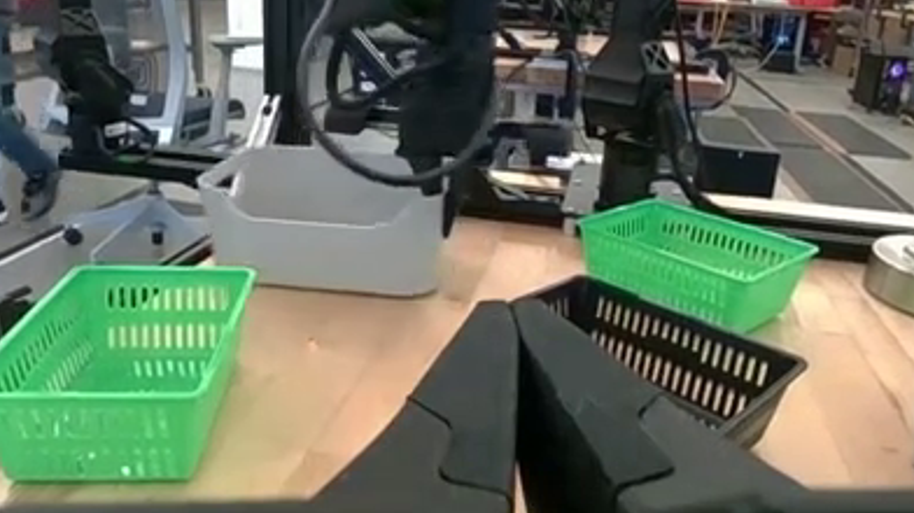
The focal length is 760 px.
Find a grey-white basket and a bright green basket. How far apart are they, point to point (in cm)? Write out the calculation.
Grey-white basket: at (327, 229), depth ≈ 57.8 cm
Bright green basket: at (686, 269), depth ≈ 54.0 cm
Offset in the image plane ≈ 26.3 cm
Depth offset = 57.8 - 54.0 = 3.8 cm
Distance = sqrt(offset in the image plane^2 + depth offset^2) = sqrt(26.3^2 + 3.8^2) = 26.6 cm
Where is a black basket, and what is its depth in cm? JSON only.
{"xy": [721, 374], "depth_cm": 43.6}
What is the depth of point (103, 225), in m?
2.738
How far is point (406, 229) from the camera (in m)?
0.578
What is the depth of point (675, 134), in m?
0.731
